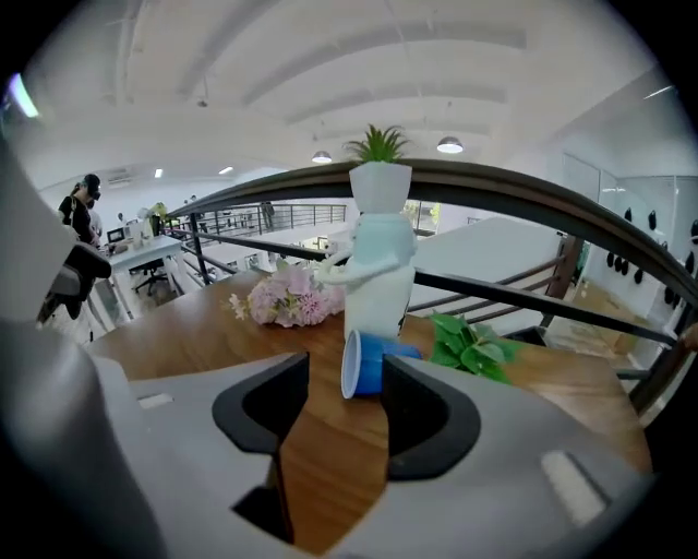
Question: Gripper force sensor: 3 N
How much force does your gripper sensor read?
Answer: 3 N

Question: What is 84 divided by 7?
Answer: 12

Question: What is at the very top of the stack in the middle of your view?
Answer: A spiky green plant

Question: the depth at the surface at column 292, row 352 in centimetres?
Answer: Around 21.2 cm.

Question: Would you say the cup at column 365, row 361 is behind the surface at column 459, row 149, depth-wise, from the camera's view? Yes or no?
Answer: no

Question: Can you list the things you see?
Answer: I see a blue cup, pink flowers, green leaves, a stack of pale containers topped by a potted plant, a wooden table, a railing and a person in the background.

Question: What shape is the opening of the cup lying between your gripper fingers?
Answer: Round

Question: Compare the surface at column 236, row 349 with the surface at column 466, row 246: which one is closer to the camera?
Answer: Pretty sure it's the surface at column 236, row 349.

